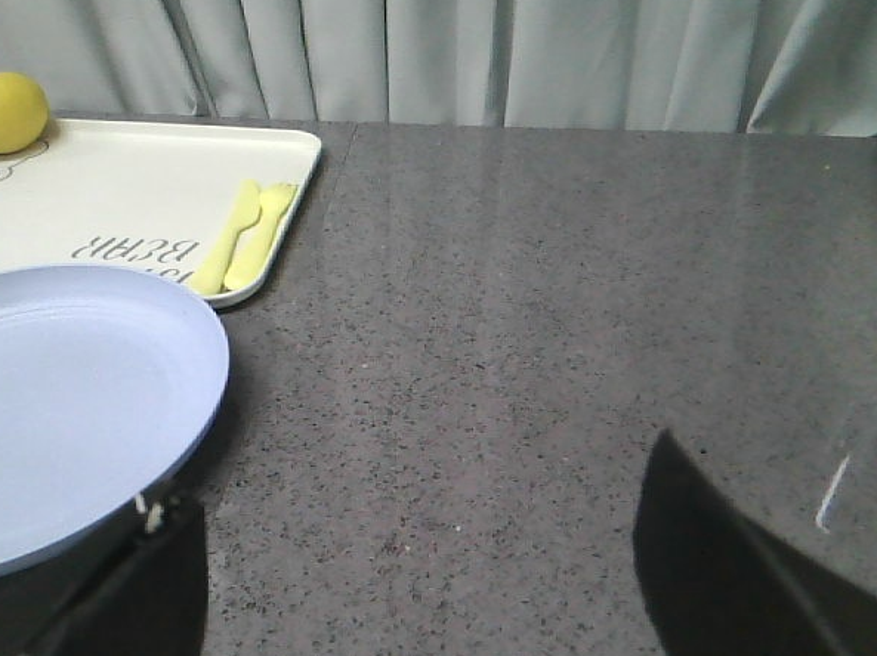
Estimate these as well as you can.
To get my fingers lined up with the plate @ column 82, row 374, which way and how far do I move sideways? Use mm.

187 millimeters to the left

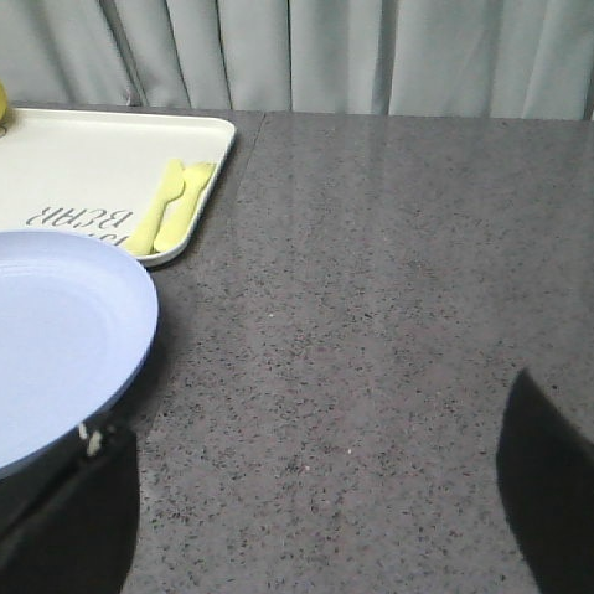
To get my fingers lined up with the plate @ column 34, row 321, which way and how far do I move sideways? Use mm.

188 millimeters to the left

